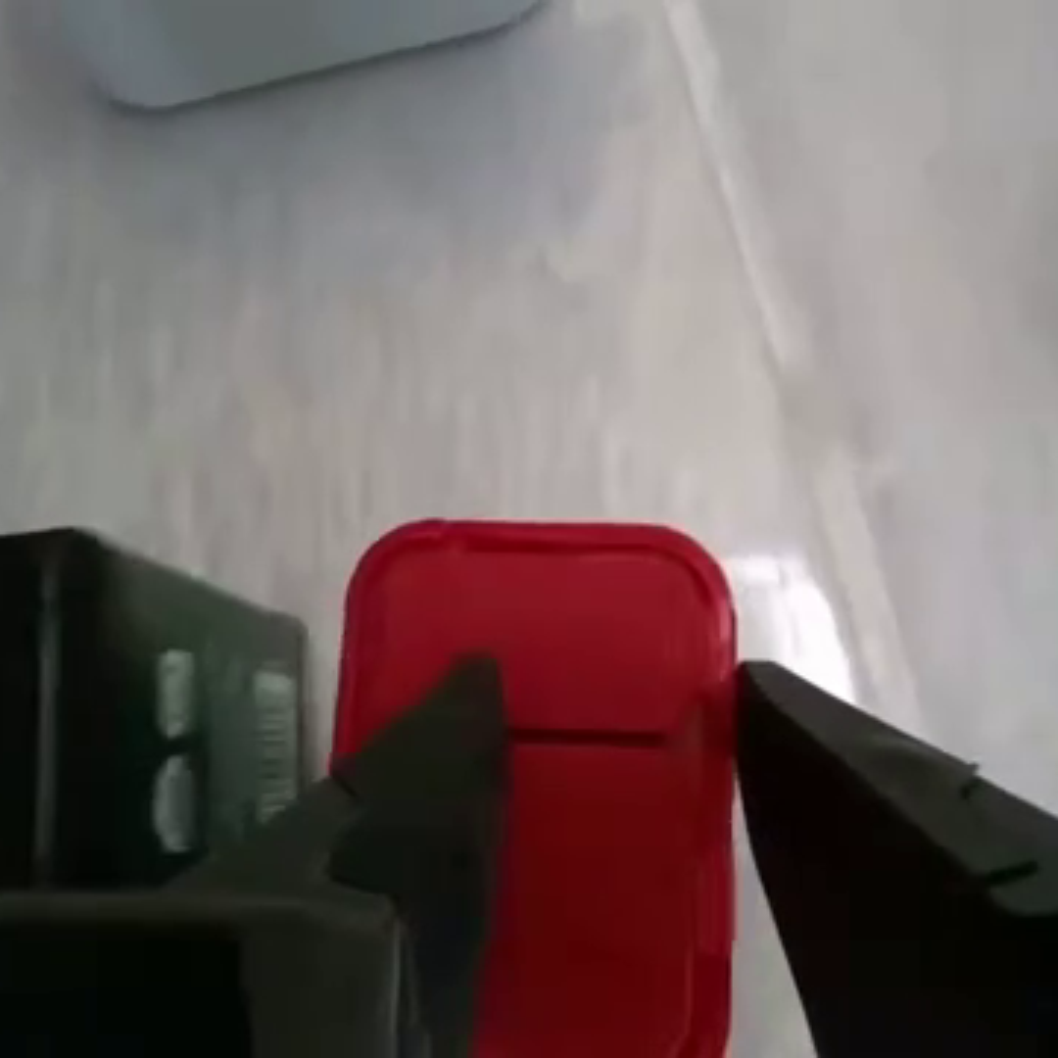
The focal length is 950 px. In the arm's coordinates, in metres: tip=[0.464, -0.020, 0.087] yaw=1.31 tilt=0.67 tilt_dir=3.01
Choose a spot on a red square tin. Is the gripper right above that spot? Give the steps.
Red square tin: pixel (536, 733)
Going straight down, the gripper lands at: (626, 696)
Gap right in the image ≈ -0.010 m
Gap up in the image ≈ -0.005 m
Image right, in the arm's axes = (cos(yaw), sin(yaw)) = (cos(1.31), sin(1.31)) = (0.258, 0.966)
Image up, in the arm's axes = (-sin(yaw), cos(yaw)) = (-0.966, 0.258)
Move = gap right × image right + gap up × image up = -0.010 × (0.258, 0.966) + (-0.005) × (-0.966, 0.258) = (0.002, -0.011) m
Goal = tip + move = (0.464, -0.020) + (0.002, -0.011) = (0.466, -0.031) m
Length of the move = √(0.002² + (-0.011)²) = 0.011 m
Lined up (within 0.02 m)? 0.011 < 0.02, so yes
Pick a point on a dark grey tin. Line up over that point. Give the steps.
Dark grey tin: pixel (63, 706)
Going straight down, the gripper lands at: (626, 696)
Gap right in the image ≈ -0.068 m
Gap up in the image ≈ -0.001 m
Image right, in the arm's axes = (cos(yaw), sin(yaw)) = (cos(1.31), sin(1.31)) = (0.258, 0.966)
Image up, in the arm's axes = (-sin(yaw), cos(yaw)) = (-0.966, 0.258)
Move = gap right × image right + gap up × image up = -0.068 × (0.258, 0.966) + (-0.001) × (-0.966, 0.258) = (-0.017, -0.066) m
Goal = tip + move = (0.464, -0.020) + (-0.017, -0.066) = (0.447, -0.086) m
Length of the move = √((-0.017)² + (-0.066)²) = 0.068 m
Lined up before moving (within 0.02 m)? 0.068 ≥ 0.02, so no
